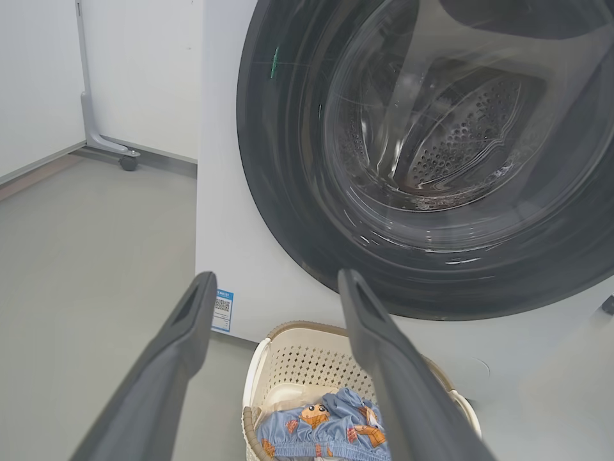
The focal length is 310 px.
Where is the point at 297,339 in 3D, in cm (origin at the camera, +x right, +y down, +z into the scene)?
(-1.5, 15.3, 44.6)

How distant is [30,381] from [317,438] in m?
0.418

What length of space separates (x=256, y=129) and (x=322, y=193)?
9.5 centimetres

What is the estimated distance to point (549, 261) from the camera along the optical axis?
1.032 ft

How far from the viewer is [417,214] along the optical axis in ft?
1.225

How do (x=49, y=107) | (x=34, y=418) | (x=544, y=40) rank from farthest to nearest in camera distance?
(x=49, y=107) > (x=34, y=418) > (x=544, y=40)

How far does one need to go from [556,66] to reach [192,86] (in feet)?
2.613

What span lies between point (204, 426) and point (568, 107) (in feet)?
1.825

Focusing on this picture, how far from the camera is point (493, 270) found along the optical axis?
336mm

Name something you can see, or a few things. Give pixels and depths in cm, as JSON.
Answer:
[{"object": "clothes", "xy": [322, 426], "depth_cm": 39.4}, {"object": "basket", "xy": [310, 333], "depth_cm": 44.6}, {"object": "door", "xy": [277, 212], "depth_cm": 34.4}]

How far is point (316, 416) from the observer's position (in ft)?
1.357

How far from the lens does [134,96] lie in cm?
83.9

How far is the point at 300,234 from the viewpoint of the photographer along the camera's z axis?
1.166ft

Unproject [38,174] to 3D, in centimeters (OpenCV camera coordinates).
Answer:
(-76.4, -15.9, 79.9)

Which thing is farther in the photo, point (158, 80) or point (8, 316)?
point (158, 80)

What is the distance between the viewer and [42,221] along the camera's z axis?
2.172 ft

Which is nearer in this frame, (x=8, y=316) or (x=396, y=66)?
(x=396, y=66)

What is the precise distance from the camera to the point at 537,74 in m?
0.291
